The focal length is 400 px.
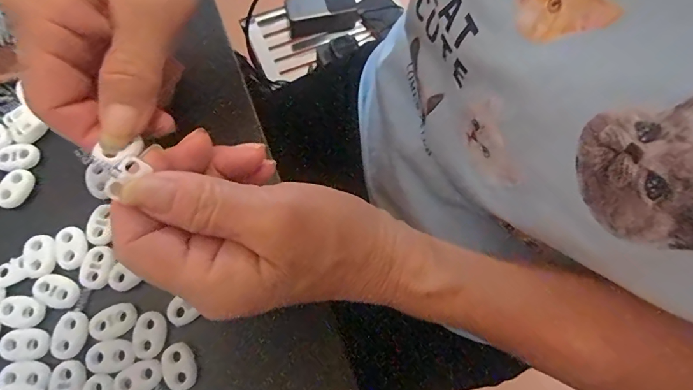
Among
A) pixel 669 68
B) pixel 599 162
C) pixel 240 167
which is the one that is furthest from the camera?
pixel 240 167

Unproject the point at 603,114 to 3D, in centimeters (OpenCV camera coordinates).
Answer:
(9.9, -3.1, 15.6)

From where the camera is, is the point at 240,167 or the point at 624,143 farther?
the point at 240,167

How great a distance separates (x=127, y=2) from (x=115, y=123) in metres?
0.05

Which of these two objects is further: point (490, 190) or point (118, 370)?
point (490, 190)

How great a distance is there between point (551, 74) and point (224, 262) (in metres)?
0.15

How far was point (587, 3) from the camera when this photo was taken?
0.523 ft

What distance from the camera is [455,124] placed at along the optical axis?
0.24 meters

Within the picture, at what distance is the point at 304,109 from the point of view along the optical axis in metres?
0.51

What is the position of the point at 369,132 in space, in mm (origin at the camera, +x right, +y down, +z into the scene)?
(21, -57, 364)

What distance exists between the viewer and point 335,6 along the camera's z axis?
77.0cm

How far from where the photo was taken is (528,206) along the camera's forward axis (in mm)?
210

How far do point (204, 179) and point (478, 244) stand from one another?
17.4 centimetres

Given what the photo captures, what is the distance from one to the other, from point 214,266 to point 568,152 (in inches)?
6.01

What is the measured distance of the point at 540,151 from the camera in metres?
0.19

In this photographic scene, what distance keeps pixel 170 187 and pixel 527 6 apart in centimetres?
16.9

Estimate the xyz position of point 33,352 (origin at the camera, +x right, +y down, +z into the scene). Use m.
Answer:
(-0.155, 0.078, 0.200)

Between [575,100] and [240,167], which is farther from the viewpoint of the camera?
[240,167]

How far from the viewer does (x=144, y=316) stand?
0.21 m

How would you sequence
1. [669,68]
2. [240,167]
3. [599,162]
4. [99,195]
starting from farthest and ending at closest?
[99,195] → [240,167] → [599,162] → [669,68]

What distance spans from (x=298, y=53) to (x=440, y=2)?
0.60 m

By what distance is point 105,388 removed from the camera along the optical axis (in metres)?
0.20

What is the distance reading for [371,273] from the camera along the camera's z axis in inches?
6.79
